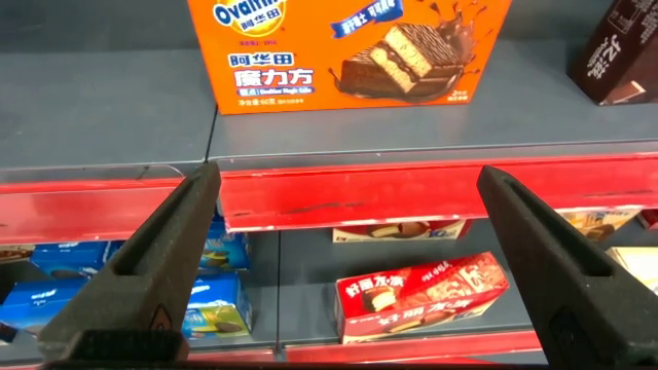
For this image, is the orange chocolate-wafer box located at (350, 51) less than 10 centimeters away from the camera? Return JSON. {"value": false}
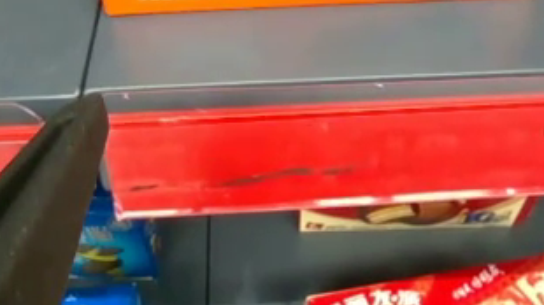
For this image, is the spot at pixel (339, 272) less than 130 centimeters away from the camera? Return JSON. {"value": true}
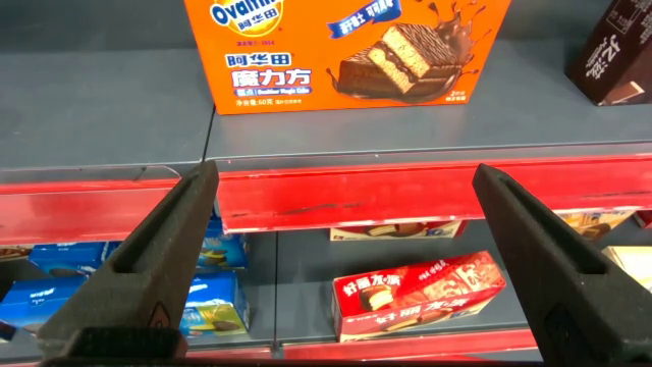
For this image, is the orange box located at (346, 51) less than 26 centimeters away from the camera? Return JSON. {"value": true}
